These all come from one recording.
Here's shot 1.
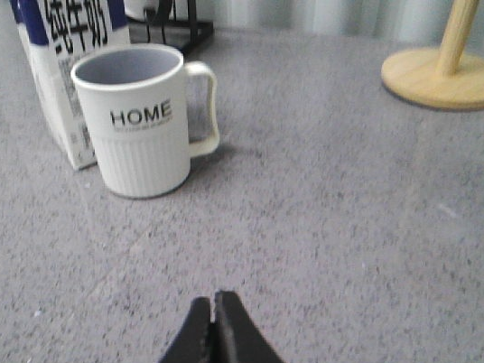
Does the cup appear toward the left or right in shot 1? Left
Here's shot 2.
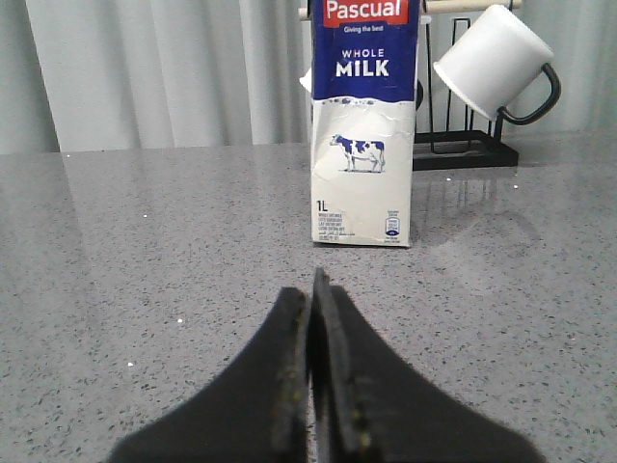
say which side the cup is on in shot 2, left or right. Right
